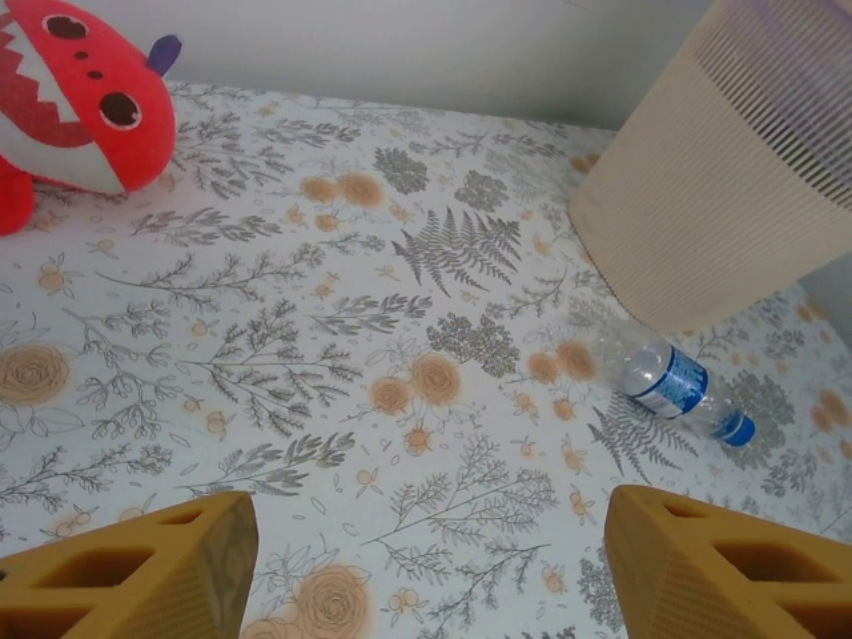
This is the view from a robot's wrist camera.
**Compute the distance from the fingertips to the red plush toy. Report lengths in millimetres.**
343

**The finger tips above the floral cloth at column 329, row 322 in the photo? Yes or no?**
No

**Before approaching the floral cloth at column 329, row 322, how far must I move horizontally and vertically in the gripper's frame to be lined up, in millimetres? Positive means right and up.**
(-74, -100)

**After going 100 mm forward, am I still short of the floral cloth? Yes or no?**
Yes

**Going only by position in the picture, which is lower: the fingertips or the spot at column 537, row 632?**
The spot at column 537, row 632

